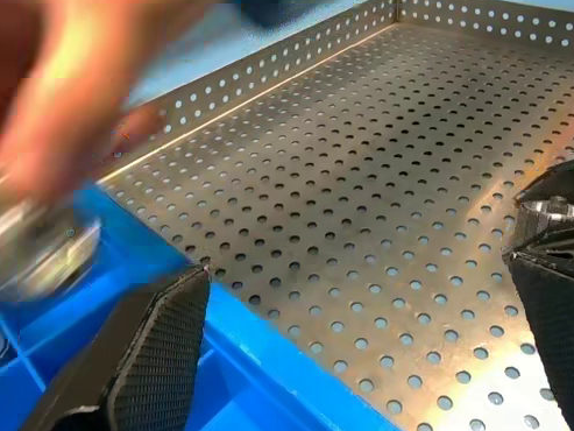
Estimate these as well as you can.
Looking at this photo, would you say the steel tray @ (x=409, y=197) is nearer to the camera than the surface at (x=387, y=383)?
no
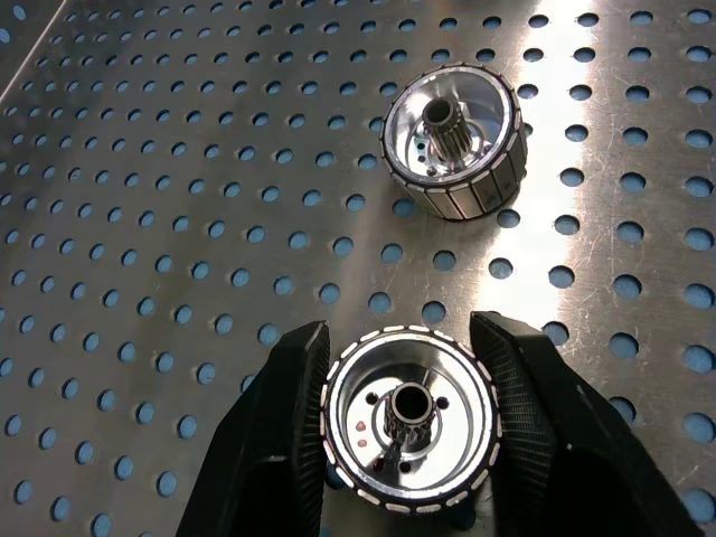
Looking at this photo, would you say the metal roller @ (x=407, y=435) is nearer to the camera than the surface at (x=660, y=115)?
yes
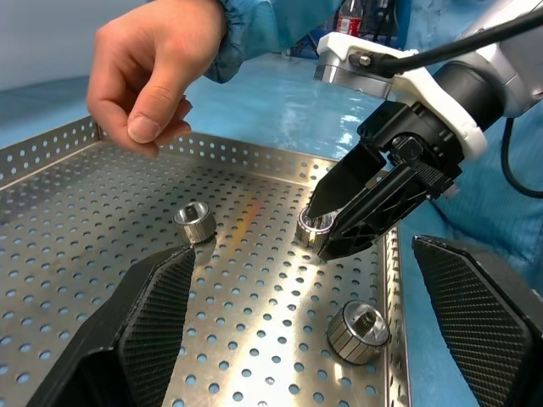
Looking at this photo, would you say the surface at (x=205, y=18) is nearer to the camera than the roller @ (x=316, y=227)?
yes
